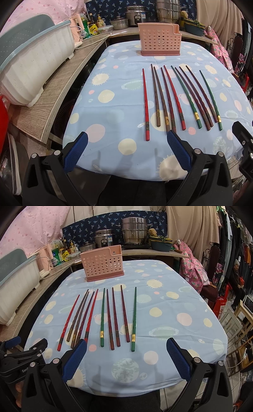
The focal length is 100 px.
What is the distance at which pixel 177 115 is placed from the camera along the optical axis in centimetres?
19.6

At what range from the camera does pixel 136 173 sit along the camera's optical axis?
141 millimetres

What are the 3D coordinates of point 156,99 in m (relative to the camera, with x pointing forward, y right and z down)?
(0.232, 0.072, -0.007)

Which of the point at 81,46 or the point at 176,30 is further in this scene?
the point at 81,46

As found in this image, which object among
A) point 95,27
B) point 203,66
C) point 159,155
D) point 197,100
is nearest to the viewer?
point 159,155

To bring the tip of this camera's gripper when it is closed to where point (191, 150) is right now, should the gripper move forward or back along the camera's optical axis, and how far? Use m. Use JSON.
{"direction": "back", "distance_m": 0.066}

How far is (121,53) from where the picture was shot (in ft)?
1.432

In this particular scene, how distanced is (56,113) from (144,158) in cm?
21.8

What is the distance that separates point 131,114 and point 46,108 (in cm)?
21.7

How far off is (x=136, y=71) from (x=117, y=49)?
0.263 meters

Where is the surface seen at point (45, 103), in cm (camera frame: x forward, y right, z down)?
(19.6, -22.0, 0.3)

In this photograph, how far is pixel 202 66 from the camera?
29.5 cm

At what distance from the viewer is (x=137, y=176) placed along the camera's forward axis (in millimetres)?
139

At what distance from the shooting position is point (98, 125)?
21.4 centimetres

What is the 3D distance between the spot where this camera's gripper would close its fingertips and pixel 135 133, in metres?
0.067

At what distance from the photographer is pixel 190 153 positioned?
0.061 m

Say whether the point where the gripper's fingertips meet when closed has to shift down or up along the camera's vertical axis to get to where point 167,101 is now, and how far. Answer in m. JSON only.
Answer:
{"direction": "up", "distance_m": 0.038}

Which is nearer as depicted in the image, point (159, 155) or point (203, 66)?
point (159, 155)

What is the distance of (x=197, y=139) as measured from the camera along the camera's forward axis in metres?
0.152

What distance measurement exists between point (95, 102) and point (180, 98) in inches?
8.98

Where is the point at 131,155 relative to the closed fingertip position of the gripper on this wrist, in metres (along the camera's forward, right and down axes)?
(0.031, 0.009, 0.064)

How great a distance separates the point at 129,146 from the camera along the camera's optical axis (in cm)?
17.5

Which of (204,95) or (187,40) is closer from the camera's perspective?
(204,95)

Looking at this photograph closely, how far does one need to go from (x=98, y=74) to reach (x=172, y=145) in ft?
1.108

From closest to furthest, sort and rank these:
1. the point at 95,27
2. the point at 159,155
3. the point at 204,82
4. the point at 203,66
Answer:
1. the point at 159,155
2. the point at 204,82
3. the point at 203,66
4. the point at 95,27

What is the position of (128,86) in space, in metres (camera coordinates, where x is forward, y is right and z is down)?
(0.277, 0.006, -0.046)

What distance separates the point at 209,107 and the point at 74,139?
0.352 meters
